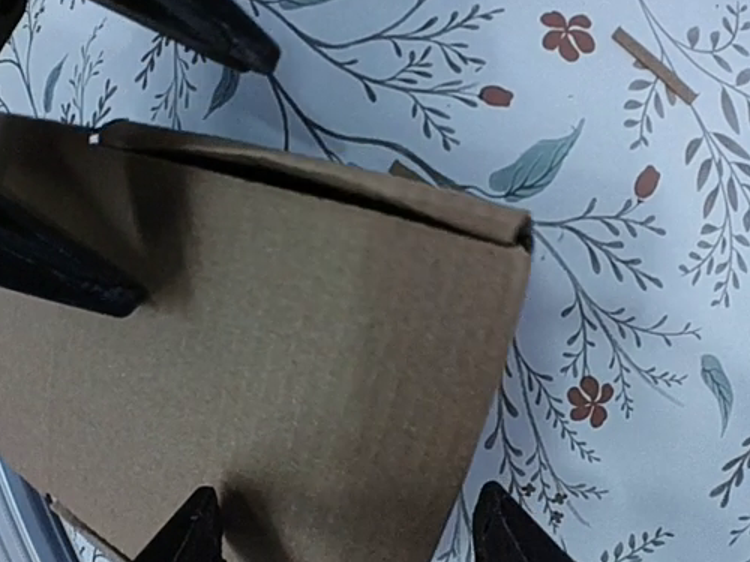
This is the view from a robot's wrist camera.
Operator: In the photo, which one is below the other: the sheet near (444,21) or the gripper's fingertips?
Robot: In the photo, the gripper's fingertips are below the sheet near (444,21).
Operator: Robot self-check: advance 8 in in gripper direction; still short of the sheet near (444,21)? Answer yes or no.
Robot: No
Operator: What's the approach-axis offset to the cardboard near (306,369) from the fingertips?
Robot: About 0.3 in, forward only.
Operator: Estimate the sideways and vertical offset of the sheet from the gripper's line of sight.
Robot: Move 1.2 in right and 3.5 in up.
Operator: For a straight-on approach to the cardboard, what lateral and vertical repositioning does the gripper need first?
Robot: 0.3 in left and 1.2 in up.
